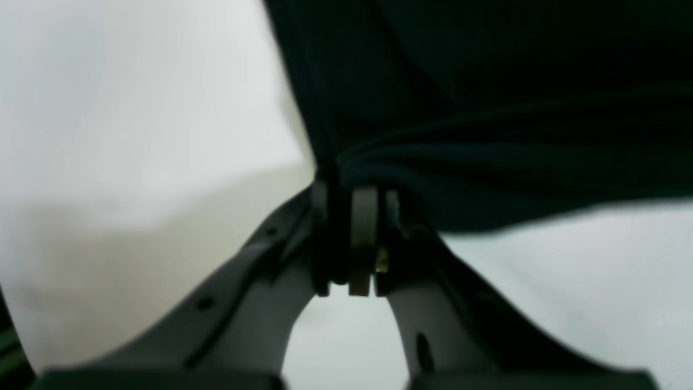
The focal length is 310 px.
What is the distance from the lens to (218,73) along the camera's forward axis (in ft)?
0.607

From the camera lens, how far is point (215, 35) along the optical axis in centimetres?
18.1

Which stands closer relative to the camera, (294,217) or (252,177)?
(294,217)

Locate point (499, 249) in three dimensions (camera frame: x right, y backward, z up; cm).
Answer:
(8.0, -16.2, -2.9)

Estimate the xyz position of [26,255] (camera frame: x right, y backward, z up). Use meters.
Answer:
(-0.280, -0.271, -0.053)

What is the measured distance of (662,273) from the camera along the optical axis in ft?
0.479

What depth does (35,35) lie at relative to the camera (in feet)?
0.725

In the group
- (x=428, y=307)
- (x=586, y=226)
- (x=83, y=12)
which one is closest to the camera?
(x=428, y=307)

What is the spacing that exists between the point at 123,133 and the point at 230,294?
0.207m

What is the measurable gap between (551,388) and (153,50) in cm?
24.1

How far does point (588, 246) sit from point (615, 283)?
0.080 ft

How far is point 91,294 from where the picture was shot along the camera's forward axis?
0.255 meters

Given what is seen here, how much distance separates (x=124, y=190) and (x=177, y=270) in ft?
0.224

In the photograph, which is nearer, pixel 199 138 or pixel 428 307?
pixel 428 307

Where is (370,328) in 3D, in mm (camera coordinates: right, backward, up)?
(15, -191, -83)

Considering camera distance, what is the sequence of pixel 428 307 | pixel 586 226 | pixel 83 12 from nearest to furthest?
pixel 428 307, pixel 586 226, pixel 83 12

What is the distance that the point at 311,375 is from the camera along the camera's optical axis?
0.208 meters

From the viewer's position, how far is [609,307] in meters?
0.155

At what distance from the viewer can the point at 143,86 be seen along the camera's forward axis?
0.661ft

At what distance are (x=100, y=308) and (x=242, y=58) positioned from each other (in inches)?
9.26

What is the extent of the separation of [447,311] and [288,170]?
0.450 feet

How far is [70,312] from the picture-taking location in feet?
0.878

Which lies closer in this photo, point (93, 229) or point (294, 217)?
point (294, 217)
